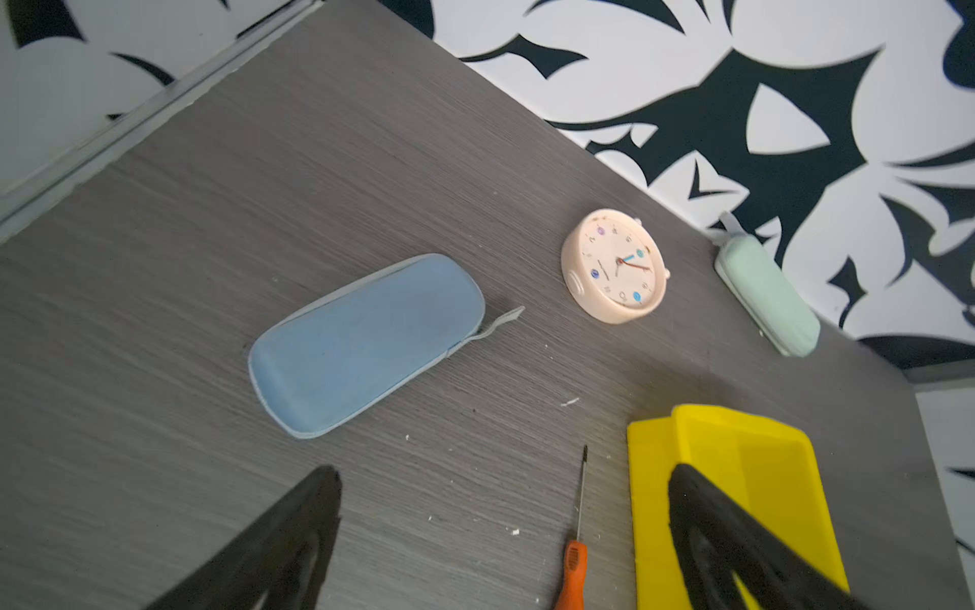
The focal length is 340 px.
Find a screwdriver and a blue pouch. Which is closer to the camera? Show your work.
Screwdriver: pixel (574, 568), depth ≈ 27.9 cm
Blue pouch: pixel (326, 363), depth ≈ 24.2 cm
Depths: 24.2 < 27.9
Closer: blue pouch
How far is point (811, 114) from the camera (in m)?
0.42
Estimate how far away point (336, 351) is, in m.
0.25
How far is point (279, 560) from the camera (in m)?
0.07
